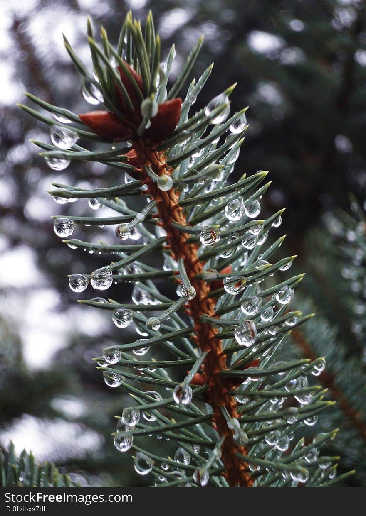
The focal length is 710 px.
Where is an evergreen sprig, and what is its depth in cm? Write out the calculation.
Position in the image: (208, 269)
Opposite edges: (129, 13), (248, 486)
Size in the image = sqrt((248 - 129)^2 + (486 - 13)^2) = 488 px
Physical size: about 9.3 cm
Depth = focal length * physical size / size in the image = 710 * 9.3 / 488 = 13.5 cm
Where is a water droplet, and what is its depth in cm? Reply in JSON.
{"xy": [215, 105], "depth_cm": 12.5}
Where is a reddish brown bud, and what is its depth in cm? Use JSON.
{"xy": [106, 125], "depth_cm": 12.6}
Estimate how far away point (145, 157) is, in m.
0.13
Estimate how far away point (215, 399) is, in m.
0.14
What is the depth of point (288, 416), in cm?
12.7
